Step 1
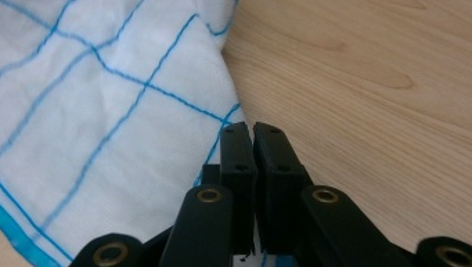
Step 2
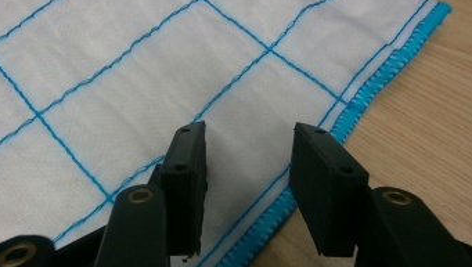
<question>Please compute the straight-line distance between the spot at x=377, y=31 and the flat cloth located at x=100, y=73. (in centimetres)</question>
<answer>13.2 cm</answer>
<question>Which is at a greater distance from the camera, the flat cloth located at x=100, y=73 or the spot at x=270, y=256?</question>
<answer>The flat cloth located at x=100, y=73</answer>
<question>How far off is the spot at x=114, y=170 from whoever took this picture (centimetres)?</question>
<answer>10.9 cm</answer>
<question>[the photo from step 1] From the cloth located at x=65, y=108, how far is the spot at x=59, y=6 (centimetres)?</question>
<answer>7.5 cm</answer>
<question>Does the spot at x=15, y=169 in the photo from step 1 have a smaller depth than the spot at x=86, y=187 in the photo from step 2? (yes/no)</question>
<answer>No</answer>
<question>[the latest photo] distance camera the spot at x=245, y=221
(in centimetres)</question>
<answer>10.6 cm</answer>
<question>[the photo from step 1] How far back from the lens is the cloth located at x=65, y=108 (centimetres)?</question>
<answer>14.8 cm</answer>
